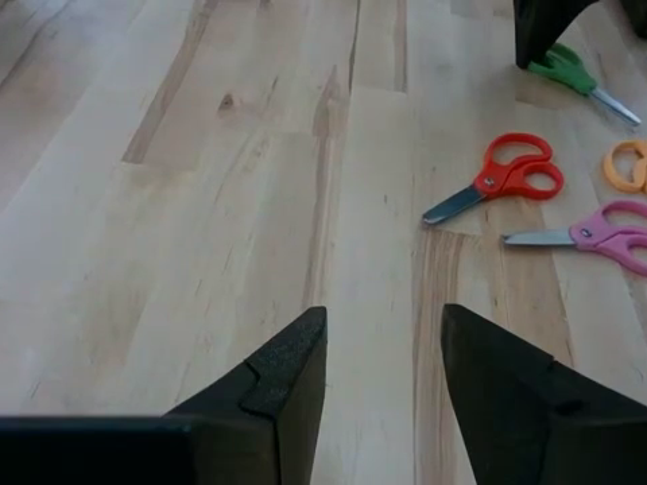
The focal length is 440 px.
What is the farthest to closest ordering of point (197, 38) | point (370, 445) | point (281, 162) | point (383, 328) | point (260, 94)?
point (197, 38), point (260, 94), point (281, 162), point (383, 328), point (370, 445)

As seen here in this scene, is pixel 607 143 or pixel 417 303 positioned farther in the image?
pixel 607 143

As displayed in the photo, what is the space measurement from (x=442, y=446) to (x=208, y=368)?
0.11 metres

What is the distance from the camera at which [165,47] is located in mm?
329

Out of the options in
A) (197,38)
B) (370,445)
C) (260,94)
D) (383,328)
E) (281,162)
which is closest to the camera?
(370,445)

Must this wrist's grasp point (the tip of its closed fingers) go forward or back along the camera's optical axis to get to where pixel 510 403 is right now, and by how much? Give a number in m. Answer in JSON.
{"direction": "back", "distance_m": 0.041}

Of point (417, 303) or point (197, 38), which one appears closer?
point (417, 303)

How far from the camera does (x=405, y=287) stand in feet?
0.75

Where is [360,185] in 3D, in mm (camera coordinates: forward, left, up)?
(269, -23, 35)

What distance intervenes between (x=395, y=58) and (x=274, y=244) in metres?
0.21

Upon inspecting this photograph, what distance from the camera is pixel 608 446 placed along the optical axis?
1.79 inches

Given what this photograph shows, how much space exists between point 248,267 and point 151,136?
0.11 m

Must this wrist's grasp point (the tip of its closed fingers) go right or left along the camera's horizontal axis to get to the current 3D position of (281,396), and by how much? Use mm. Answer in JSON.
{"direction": "left", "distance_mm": 22}

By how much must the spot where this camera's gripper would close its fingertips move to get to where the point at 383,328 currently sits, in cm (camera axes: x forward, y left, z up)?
(10.7, -1.4, -2.2)

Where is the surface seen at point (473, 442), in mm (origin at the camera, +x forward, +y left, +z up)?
(84, -30, -40)

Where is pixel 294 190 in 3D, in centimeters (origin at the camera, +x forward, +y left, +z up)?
(26.1, 1.7, 3.1)

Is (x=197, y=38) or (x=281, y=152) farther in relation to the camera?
(x=197, y=38)

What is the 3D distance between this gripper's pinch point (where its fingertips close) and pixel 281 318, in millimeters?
112

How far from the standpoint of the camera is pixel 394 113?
12.27 inches

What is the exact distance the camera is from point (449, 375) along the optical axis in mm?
97

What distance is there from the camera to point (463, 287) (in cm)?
23.3

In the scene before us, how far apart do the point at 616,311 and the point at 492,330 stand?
0.643ft

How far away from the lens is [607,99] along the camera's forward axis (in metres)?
0.34

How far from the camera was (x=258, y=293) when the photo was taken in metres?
0.22

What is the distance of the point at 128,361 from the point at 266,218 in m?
0.10

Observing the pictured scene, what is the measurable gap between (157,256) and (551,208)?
239 mm

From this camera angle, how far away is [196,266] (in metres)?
0.23
